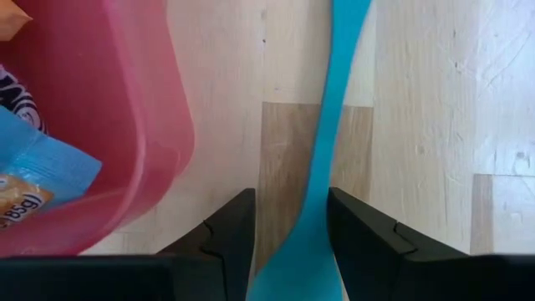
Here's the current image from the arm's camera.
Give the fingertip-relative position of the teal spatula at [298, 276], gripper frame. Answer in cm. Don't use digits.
right by zero centimetres, down by three centimetres and back by one centimetre
